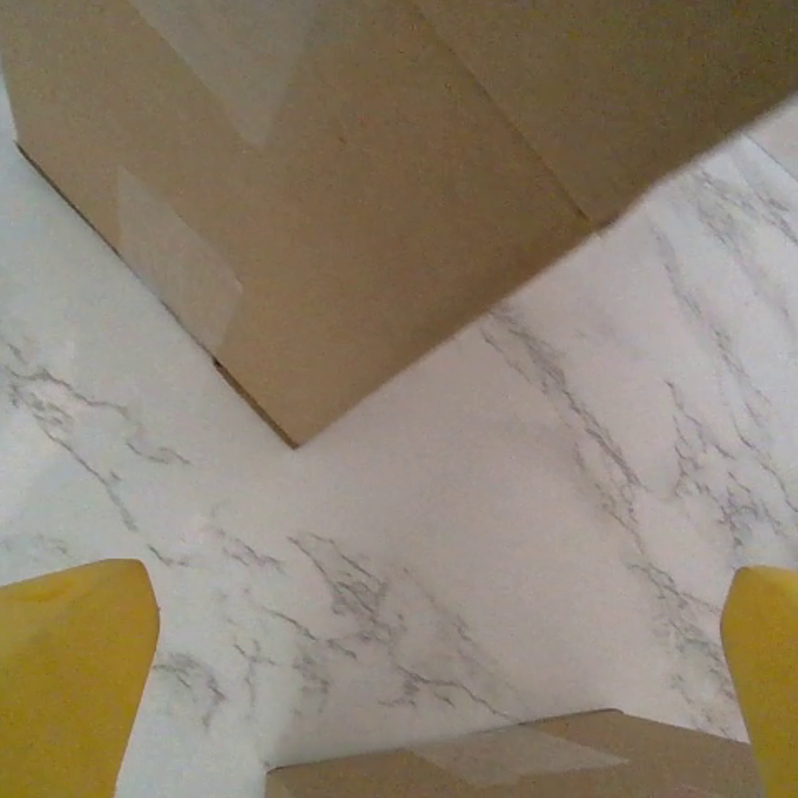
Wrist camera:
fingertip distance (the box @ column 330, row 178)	0.070 m
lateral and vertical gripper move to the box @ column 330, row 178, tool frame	left: 0.019 m and up: 0.051 m
